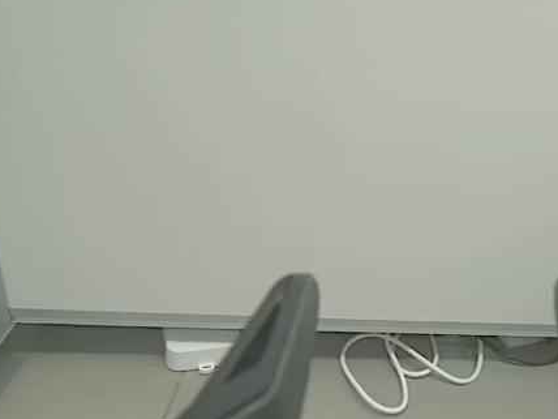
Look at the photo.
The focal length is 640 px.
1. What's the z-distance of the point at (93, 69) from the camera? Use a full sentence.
Seen from the camera, the point at (93, 69) lies at a depth of 70.9 centimeters.
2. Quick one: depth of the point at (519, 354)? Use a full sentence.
The photo places the point at (519, 354) at a depth of 85.7 centimeters.
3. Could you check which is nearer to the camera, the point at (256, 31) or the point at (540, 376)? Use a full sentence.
Of the point at (256, 31) and the point at (540, 376), the lower depth value goes to the point at (256, 31).
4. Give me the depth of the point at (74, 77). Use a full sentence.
The point at (74, 77) appears at a camera distance of 71.5 centimeters.
